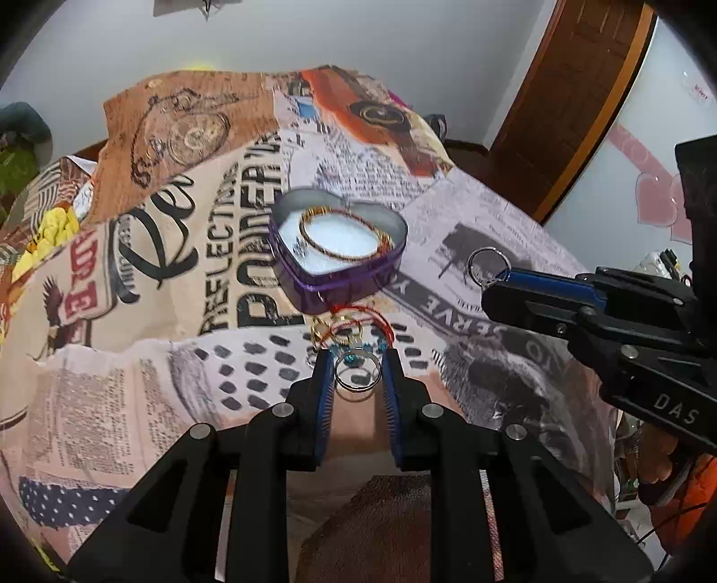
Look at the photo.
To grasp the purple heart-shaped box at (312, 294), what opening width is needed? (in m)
~0.090 meters.
